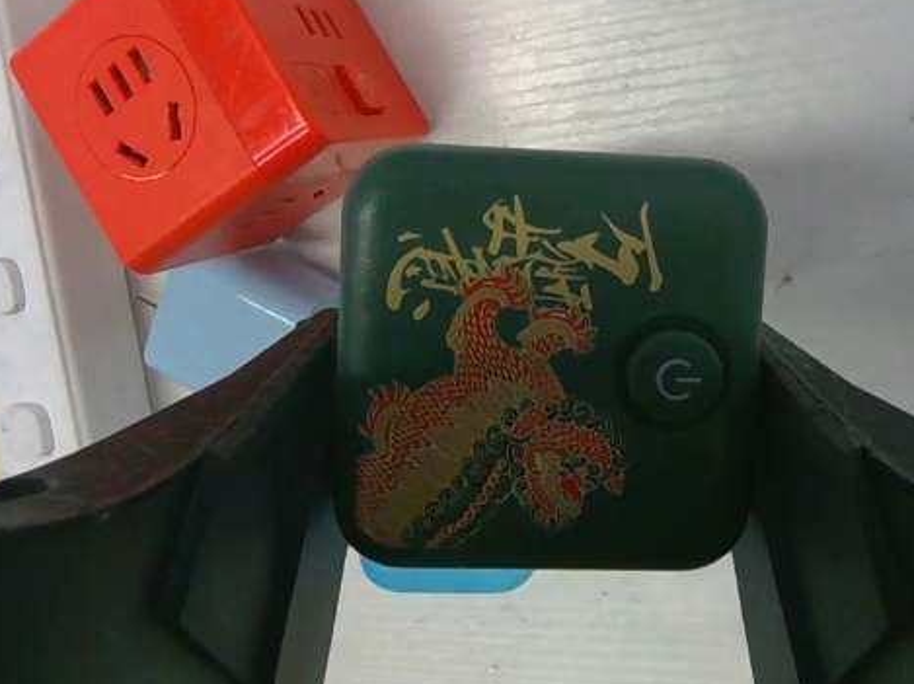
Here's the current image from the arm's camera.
Input: lateral offset of the red cube adapter seen at (215, 80) from the gripper fingers? Use a full sentence.
Output: The arm's lateral step to align the jaws with the red cube adapter seen at (215, 80) is 6.8 centimetres left.
Input: Locate the dark green dragon-printed plug cube and estimate the distance from the camera (cm).
Output: (546, 343), 10.8 centimetres
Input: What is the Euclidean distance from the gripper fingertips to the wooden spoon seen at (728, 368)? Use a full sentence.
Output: I'd need a view that shows the wooden spoon, and this one doesn't.
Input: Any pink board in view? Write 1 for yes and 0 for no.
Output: 0
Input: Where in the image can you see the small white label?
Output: I can't tell, because I don't see any small white label.
